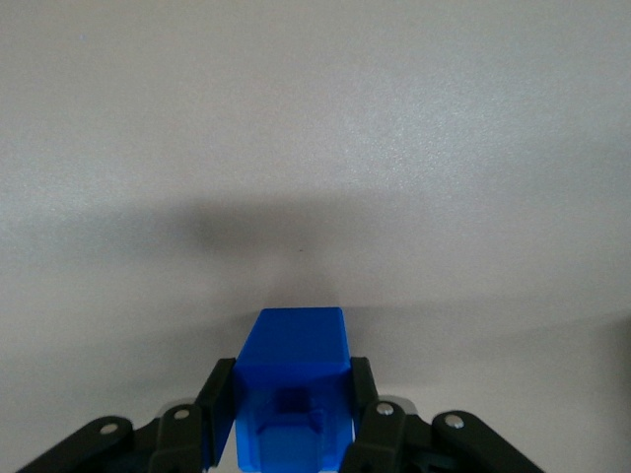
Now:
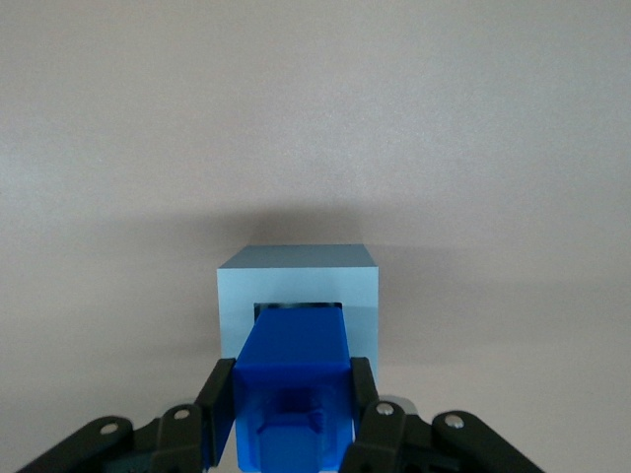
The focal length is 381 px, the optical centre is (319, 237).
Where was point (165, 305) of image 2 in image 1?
[523, 397]
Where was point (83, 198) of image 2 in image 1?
[422, 260]
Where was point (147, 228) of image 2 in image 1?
[508, 295]
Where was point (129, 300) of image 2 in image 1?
[475, 392]
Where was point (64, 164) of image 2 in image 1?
[399, 214]
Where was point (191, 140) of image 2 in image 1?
[580, 173]
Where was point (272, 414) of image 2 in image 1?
moved
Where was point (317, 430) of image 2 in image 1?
moved
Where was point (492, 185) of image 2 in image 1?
out of view
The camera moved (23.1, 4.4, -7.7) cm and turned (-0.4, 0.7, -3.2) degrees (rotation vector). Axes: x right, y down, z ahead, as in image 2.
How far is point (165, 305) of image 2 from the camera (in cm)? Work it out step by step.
In image 1: (523, 397)
Lens distortion: small
Corrected for the turn = (523, 397) rotated by (0.4, -0.7, 3.2) degrees = (507, 404)
Shift in x = 507 - 165 = 342 px
Pixels from centre = 507 - 319 = 188 px
Depth = (focal length * move right - pixels from centre * move ahead) / shift = (381 * 23.1 - 188 * (-7.7)) / 342 = (8801.1 - (-1447.6)) / 342 = 10248.7 / 342 = 30.0 cm
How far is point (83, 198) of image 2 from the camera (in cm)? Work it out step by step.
In image 1: (422, 260)
Lens distortion: small
Corrected for the turn = (422, 260) rotated by (0.4, -0.7, 3.2) degrees = (416, 263)
Shift in x = 416 - 83 = 333 px
Pixels from centre = 416 - 319 = 97 px
Depth = (focal length * move right - pixels from centre * move ahead) / shift = (381 * 23.1 - 97 * (-7.7)) / 333 = (8801.1 - (-746.9)) / 333 = 9548 / 333 = 28.7 cm
